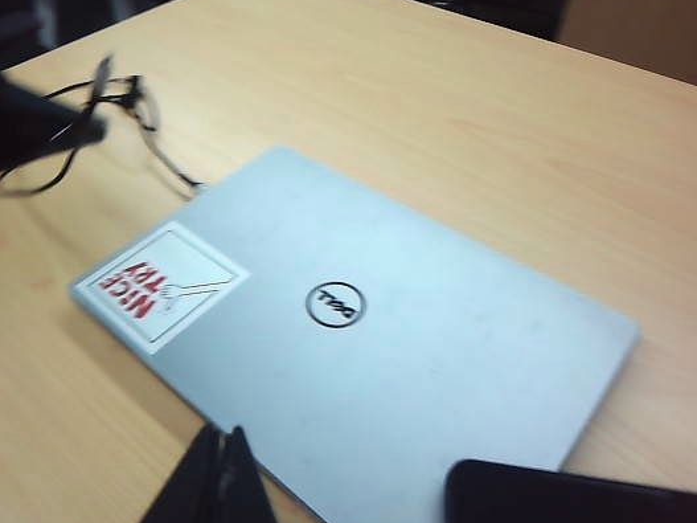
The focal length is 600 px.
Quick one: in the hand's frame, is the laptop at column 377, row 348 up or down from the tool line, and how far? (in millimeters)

down by 190

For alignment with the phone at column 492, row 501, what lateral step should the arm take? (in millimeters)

right by 111

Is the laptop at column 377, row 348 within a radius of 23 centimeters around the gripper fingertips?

nope

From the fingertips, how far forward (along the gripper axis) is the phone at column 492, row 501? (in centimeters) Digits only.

12.3

